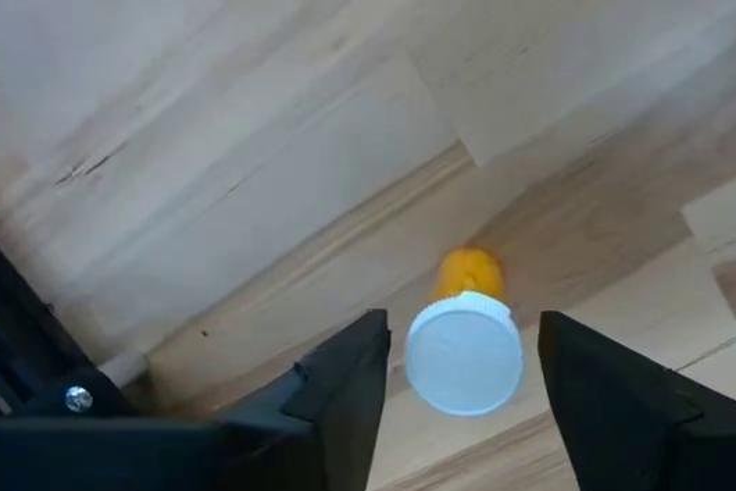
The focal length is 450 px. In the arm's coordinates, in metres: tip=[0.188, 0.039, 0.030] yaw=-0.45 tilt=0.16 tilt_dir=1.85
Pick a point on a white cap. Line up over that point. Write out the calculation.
White cap: pixel (461, 353)
Where the gripper would land: (472, 332)
Error right in the picture: about -0.002 m
Error up in the picture: about 0.001 m
Picture right, in the arm's axes = (cos(yaw), sin(yaw)) = (cos(-0.45), sin(-0.45)) = (0.900, -0.435)
Picture up, in the arm's axes = (-sin(yaw), cos(yaw)) = (0.435, 0.900)
Move = error right * picture right + error up * picture up = -0.002 * (0.900, -0.435) + 0.001 * (0.435, 0.900) = (-0.001, 0.002) m
New position = tip + move = (0.188, 0.039) + (-0.001, 0.002) = (0.187, 0.041) m
Length of the move = sqrt((-0.001)^2 + 0.002^2) = 0.002 m
Lined up before the move (within 0.02 m)? 0.002 < 0.02, so yes
